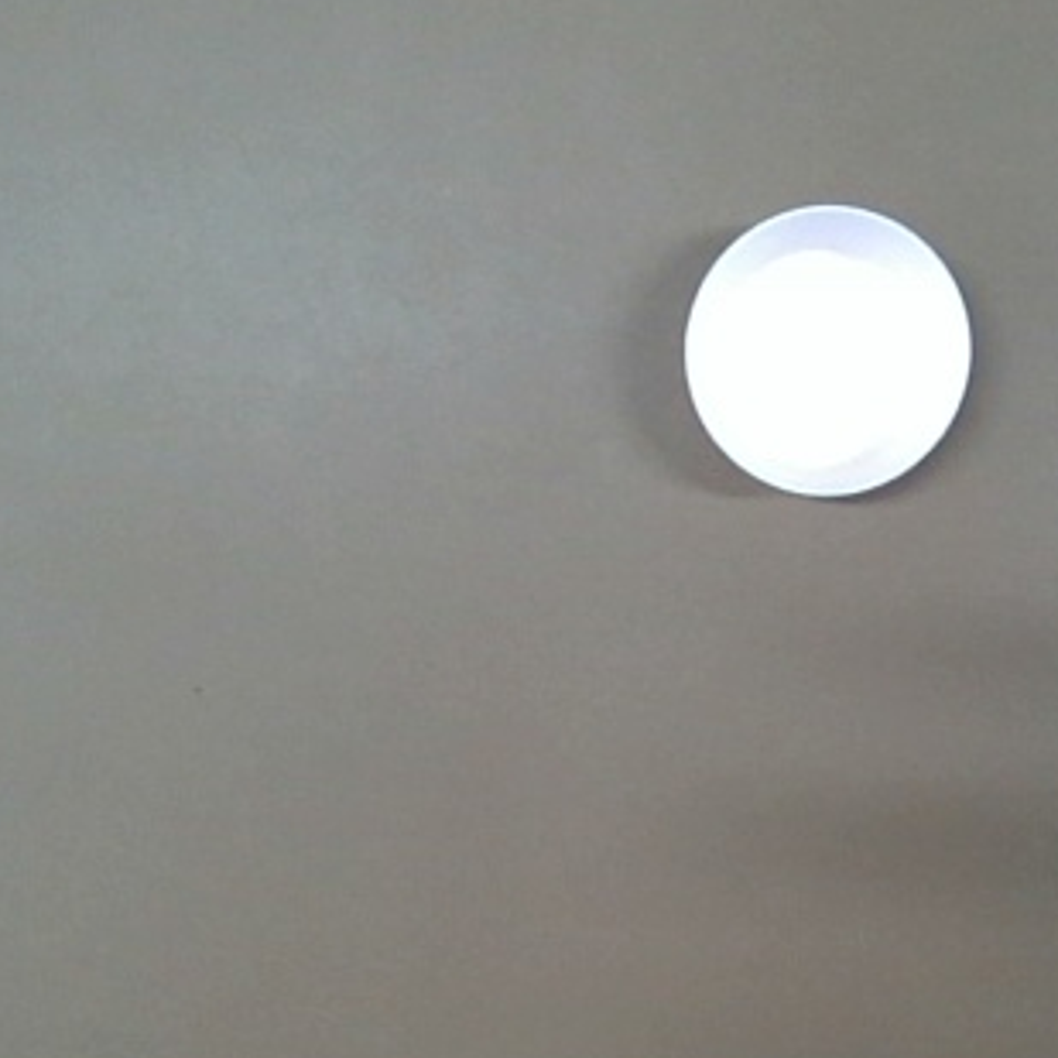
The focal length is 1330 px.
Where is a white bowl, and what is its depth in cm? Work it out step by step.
Pixel: (826, 330)
Edges: (726, 452), (930, 249)
Apparent span = √((930 - 726)² + (452 - 249)²) = 288 px
True span ≈ 12.3 cm
Depth = focal length · true span / apparent span = 1330 · 12.3 / 288 = 56.8 cm
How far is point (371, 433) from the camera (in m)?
0.614
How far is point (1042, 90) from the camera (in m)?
0.586
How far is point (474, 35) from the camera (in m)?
0.583
